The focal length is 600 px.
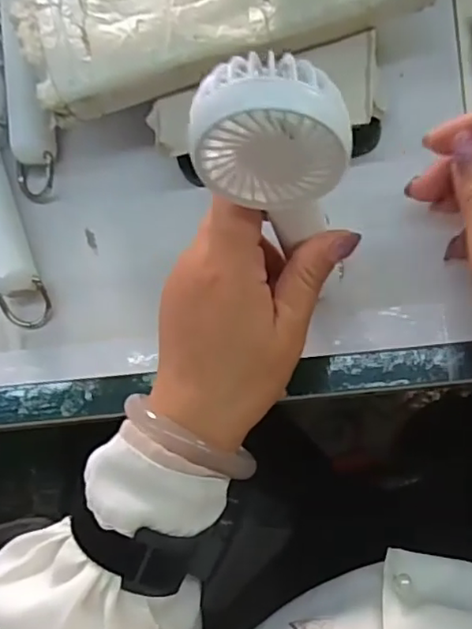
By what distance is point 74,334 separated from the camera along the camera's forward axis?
37.0cm

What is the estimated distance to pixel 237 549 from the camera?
0.985ft

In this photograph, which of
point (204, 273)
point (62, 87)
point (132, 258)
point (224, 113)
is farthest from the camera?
point (132, 258)

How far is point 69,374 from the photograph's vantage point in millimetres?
365

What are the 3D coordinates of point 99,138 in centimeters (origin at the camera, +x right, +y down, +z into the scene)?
(-7.9, -10.3, 39.8)

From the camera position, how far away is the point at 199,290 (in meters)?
0.265

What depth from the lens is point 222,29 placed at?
0.335 metres

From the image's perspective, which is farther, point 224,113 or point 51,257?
point 51,257

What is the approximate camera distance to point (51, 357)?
1.217ft

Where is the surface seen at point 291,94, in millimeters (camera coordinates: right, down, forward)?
(20, -72, 214)

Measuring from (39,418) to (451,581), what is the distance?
25.5 centimetres

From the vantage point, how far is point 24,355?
1.236ft

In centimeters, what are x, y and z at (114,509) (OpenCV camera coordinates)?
(-5.5, 8.9, 27.0)

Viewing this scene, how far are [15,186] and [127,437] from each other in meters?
0.194

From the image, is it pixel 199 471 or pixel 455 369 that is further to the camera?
pixel 455 369

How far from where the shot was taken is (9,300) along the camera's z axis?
37.7 cm

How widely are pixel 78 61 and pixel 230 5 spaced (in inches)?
3.26

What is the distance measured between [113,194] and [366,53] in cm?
16.6

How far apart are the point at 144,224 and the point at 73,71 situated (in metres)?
0.085

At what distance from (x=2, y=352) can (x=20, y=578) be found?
0.466 feet

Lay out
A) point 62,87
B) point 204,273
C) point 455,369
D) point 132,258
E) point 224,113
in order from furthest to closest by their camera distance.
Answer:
point 132,258, point 62,87, point 455,369, point 204,273, point 224,113

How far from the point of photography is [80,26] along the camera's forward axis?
350 millimetres

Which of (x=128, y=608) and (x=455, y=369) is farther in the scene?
(x=455, y=369)
